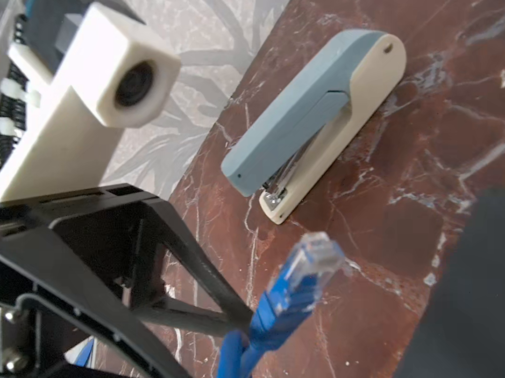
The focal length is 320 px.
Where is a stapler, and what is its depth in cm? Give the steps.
Pixel: (296, 138)
Edge pixels: (285, 87), (349, 141)
Size in the image = √((349 − 285)² + (141 − 87)²) = 84 px
Real size ≈ 6.4 cm
Distance from the camera = focal length × real size ÷ size in the image = 320 × 6.4 ÷ 84 = 24.4 cm
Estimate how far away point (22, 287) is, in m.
0.109
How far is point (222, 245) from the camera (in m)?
0.354
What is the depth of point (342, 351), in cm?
18.7
